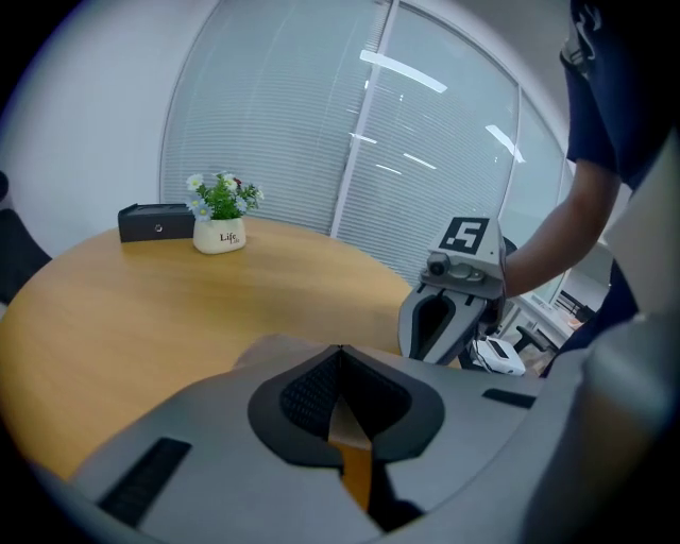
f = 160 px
the surface at (473, 218) vs the surface at (249, 167) nearer camera ... The surface at (473, 218)
Euclidean the surface at (249, 167)–the surface at (255, 242) ... 0.520m
camera range to the surface at (255, 242) ... 0.432m
depth to the surface at (362, 260) ... 0.528m
